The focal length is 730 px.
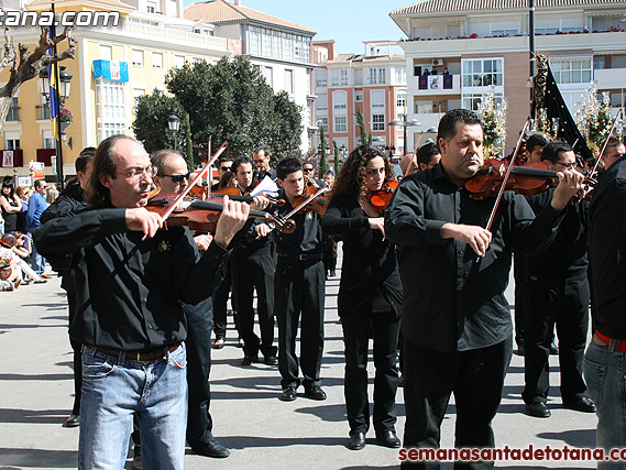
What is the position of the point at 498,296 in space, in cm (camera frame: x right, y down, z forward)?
(98, 33, 387)

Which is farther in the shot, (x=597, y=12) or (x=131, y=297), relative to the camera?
(x=597, y=12)

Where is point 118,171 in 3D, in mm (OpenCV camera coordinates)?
(-885, -290, 3305)

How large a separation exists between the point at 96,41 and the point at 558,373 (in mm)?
52684

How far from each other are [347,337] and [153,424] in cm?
234

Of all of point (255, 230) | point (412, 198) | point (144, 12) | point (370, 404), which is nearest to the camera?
point (412, 198)

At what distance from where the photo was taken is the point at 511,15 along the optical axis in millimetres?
56606

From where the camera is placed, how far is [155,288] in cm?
332

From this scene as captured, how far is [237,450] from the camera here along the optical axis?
5180 millimetres

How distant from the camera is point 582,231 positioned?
604cm

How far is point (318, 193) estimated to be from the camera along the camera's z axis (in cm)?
686

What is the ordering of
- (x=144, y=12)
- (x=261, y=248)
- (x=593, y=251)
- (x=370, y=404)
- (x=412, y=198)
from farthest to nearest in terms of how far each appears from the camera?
(x=144, y=12), (x=261, y=248), (x=370, y=404), (x=412, y=198), (x=593, y=251)

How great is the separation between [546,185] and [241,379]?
3.82 metres

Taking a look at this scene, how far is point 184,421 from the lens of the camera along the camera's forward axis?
132 inches

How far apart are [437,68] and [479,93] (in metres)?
3.85

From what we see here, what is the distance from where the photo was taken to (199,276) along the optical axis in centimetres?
331

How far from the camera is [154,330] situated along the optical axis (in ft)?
10.6

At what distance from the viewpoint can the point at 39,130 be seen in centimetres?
5505

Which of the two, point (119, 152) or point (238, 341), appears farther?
point (238, 341)

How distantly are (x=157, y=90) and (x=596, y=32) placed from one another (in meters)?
32.7

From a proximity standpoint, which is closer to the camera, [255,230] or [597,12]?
[255,230]

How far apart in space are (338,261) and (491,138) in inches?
188

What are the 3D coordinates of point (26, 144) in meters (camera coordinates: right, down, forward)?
(-21.84, -6.89, 55.48)
